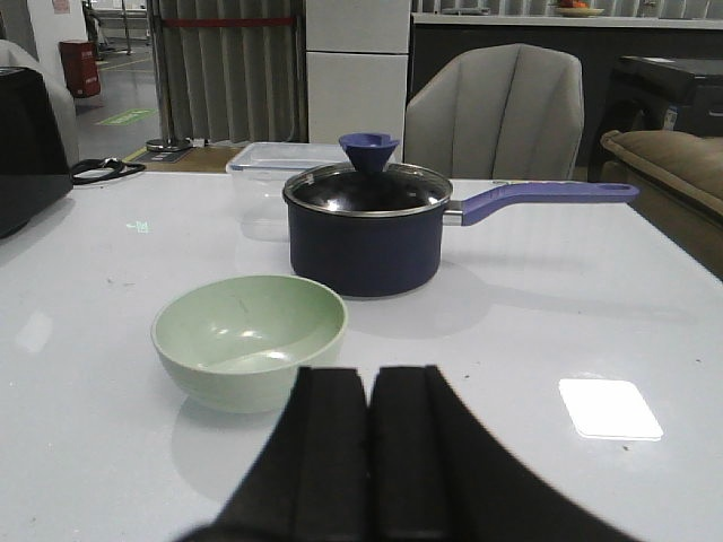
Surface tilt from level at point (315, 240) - 86 deg
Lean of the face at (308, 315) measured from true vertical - 20 deg
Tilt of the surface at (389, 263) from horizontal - 88 deg
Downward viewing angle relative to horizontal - 26 deg
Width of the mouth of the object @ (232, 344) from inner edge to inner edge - 13.2 cm
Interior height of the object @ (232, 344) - 5.5 cm
